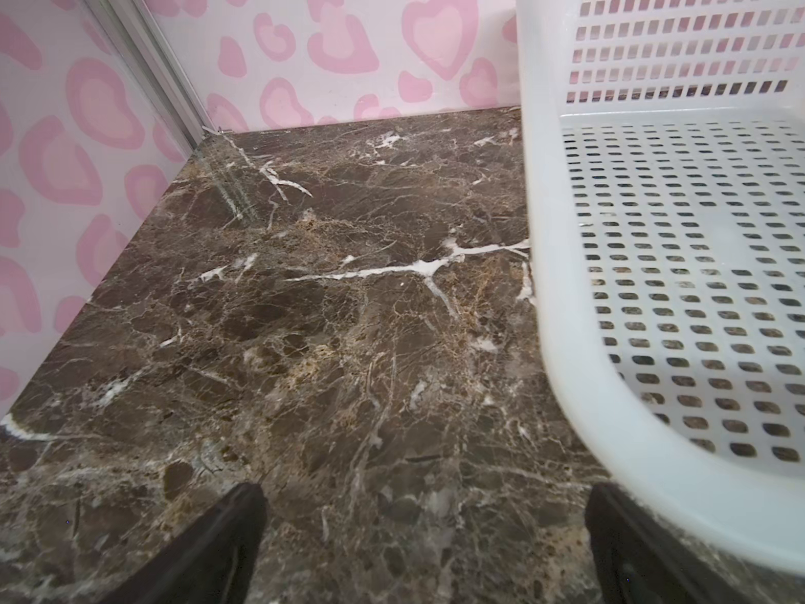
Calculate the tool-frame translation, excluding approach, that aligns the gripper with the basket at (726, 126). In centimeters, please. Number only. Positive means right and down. (24.6, -8.3)
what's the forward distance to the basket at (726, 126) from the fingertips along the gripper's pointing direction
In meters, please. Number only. 0.249
